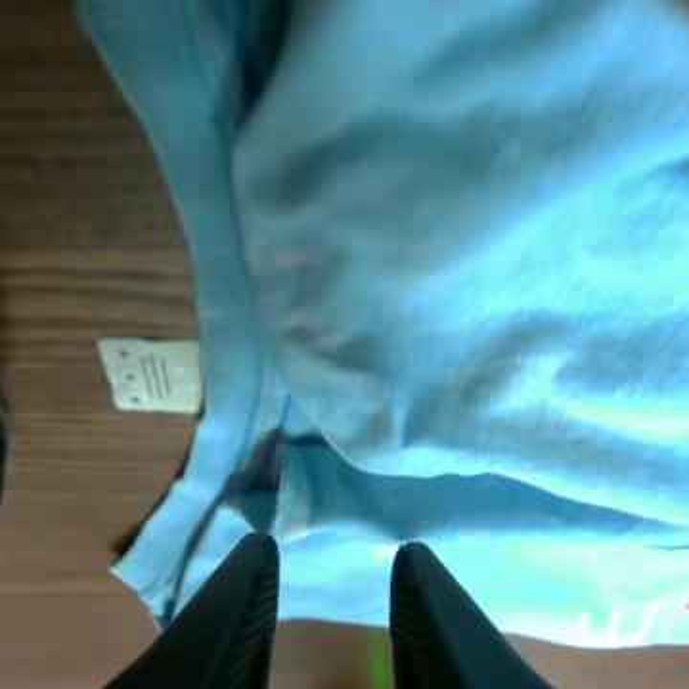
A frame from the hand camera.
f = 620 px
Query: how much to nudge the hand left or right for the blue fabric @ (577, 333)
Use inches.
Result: For the blue fabric @ (577, 333): 1.9in right.
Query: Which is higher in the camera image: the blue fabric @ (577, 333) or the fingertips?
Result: In the camera image, the blue fabric @ (577, 333) appears higher than the fingertips.
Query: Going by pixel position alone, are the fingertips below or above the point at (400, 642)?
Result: In the frame, the fingertips are above the point at (400, 642).
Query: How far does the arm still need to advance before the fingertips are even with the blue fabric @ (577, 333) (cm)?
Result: About 4.2cm.
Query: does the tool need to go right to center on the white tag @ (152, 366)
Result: no
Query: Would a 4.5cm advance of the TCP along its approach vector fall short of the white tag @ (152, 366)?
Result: yes
